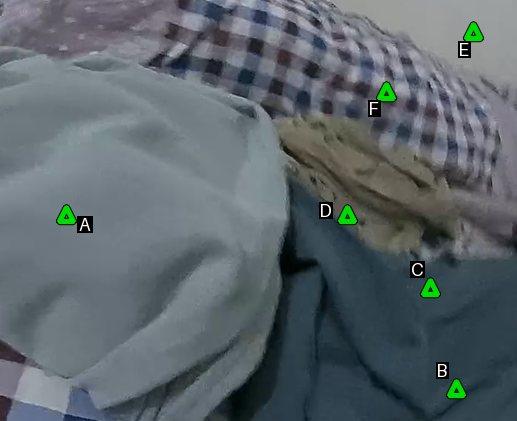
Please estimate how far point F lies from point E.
70.3cm
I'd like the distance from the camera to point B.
31.0cm
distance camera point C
40.1cm
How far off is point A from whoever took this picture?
17.8cm
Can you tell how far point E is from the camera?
117.6cm
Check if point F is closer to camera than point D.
Nope
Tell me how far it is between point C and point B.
11.0cm
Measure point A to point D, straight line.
41.0cm
